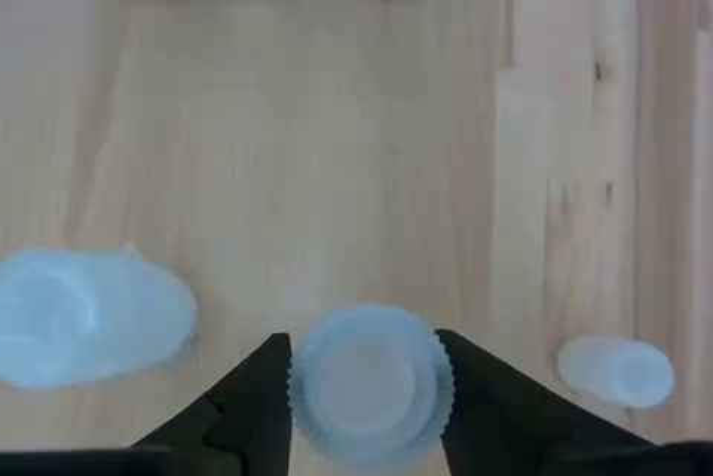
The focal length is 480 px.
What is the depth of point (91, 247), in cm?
16.9
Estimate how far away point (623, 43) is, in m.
0.30
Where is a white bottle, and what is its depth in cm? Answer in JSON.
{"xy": [82, 314], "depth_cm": 10.6}
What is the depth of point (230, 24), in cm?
17.0
